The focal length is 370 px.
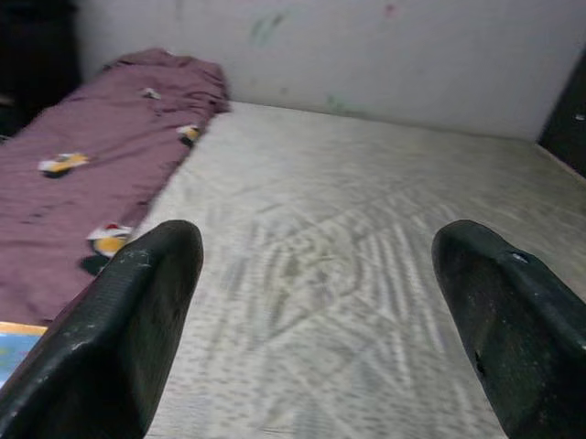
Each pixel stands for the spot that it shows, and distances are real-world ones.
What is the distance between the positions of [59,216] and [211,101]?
709mm

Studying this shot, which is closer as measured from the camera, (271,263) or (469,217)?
(271,263)

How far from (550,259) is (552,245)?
64 millimetres

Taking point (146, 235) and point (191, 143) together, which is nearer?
point (146, 235)

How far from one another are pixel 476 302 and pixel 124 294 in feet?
0.235

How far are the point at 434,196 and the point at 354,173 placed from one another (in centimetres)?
22.0

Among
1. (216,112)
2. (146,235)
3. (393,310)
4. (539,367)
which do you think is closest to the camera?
(539,367)

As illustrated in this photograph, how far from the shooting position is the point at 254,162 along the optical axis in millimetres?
1019

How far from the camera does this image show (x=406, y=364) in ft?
1.768

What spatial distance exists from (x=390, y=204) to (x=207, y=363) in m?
0.594

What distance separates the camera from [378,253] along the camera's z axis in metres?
0.749

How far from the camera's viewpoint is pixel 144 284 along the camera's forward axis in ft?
0.220

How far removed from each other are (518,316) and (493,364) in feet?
0.049

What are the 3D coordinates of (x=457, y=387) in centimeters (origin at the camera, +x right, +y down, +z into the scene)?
(22.5, 23.2, 51.7)

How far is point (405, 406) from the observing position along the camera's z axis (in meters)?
0.484

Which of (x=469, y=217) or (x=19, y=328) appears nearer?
(x=19, y=328)

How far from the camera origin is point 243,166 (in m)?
0.991

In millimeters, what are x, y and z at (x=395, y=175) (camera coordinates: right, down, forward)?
(284, -129, 1061)

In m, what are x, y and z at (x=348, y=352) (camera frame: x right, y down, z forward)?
(0.078, 0.193, 0.544)

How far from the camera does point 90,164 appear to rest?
2.824 ft

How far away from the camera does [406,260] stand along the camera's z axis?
0.743m

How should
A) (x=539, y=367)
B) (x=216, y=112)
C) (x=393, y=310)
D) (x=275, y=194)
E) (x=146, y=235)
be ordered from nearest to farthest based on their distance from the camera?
(x=539, y=367) → (x=146, y=235) → (x=393, y=310) → (x=275, y=194) → (x=216, y=112)

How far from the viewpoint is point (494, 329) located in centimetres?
7.5
